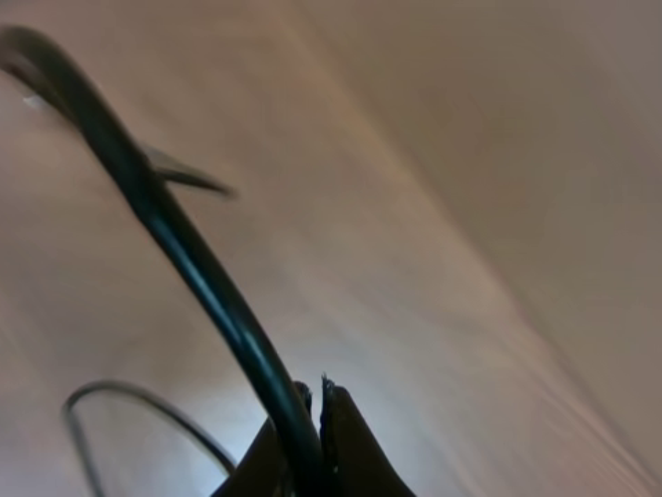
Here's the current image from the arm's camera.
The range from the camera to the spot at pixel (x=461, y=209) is 18.1 inches.
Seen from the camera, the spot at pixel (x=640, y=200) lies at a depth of 12.5 inches.
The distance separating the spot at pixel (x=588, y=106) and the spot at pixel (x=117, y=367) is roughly 15.6 inches.
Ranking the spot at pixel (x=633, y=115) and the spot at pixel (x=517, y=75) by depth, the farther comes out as the spot at pixel (x=517, y=75).
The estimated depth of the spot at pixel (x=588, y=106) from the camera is 12.1 inches.
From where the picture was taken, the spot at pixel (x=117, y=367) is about 13.7 inches away.
